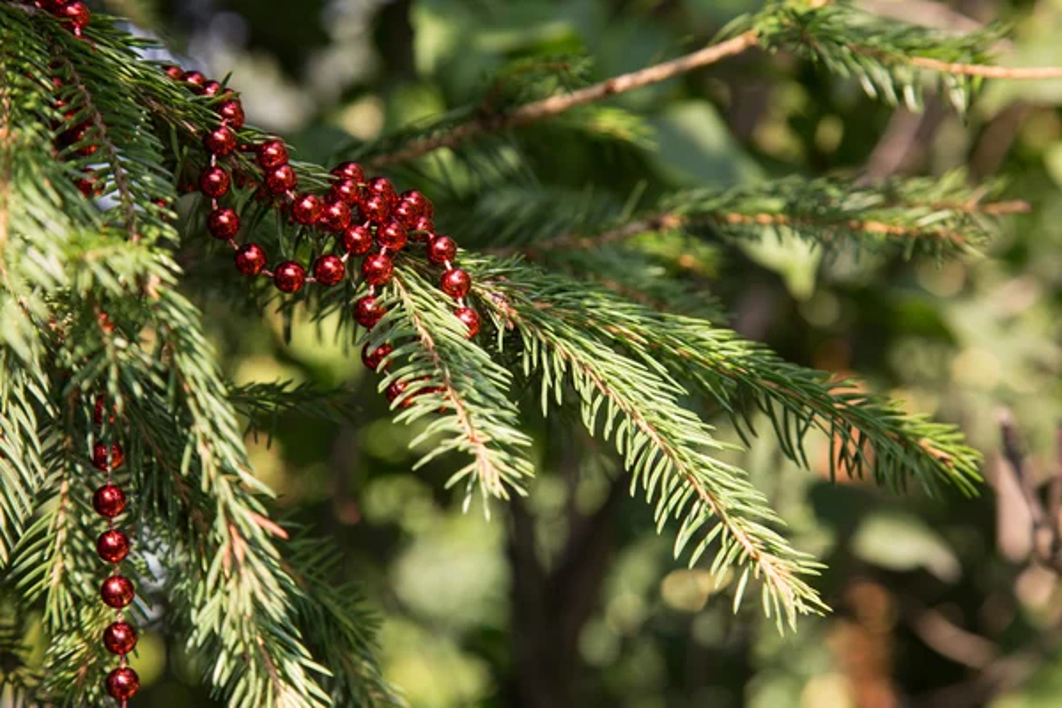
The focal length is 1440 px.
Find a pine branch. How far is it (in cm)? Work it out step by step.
Pixel: (815, 216)
Opposite edges: (496, 248), (1027, 206)
Apparent size = √((1027 - 496)² + (248 - 206)²) = 533 px
True size ≈ 16.0 cm
Depth = focal length · true size / apparent size = 1440 · 16.0 / 533 = 43.2 cm
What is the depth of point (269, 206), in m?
0.343
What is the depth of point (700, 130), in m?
0.584
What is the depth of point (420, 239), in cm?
35.1
